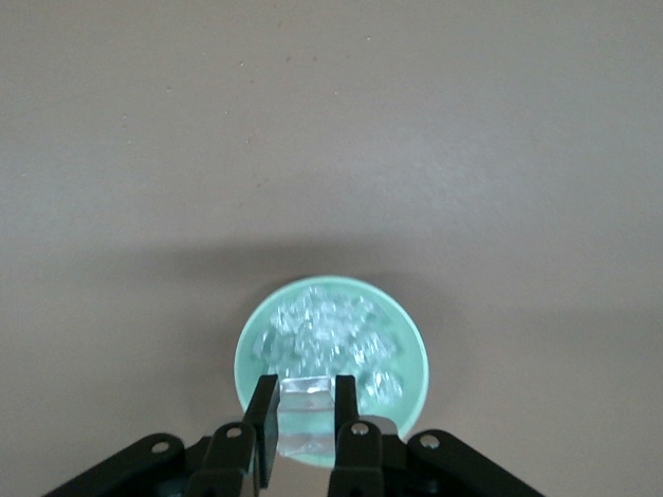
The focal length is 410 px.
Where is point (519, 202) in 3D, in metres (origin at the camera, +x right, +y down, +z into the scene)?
(0.146, -0.036, 0.316)

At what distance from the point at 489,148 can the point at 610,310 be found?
0.525 ft

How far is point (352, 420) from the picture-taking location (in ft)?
0.403

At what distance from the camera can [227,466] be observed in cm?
9.9

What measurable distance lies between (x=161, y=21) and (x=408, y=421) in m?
0.355

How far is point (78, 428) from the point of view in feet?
1.162

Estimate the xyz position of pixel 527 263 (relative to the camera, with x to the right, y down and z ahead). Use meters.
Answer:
(0.154, 0.012, 0.319)

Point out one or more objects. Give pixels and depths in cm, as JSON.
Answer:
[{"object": "bowl", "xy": [247, 342], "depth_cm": 29.4}]

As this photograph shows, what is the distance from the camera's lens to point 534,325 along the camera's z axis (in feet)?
1.060

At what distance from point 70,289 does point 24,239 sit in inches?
2.22

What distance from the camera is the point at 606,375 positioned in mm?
323

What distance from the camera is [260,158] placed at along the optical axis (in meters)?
0.325

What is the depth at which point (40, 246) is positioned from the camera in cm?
34.2

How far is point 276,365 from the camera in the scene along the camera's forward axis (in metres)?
0.311

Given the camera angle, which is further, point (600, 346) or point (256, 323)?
point (600, 346)

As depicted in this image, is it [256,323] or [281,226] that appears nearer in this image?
[256,323]

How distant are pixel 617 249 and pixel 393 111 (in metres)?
0.204
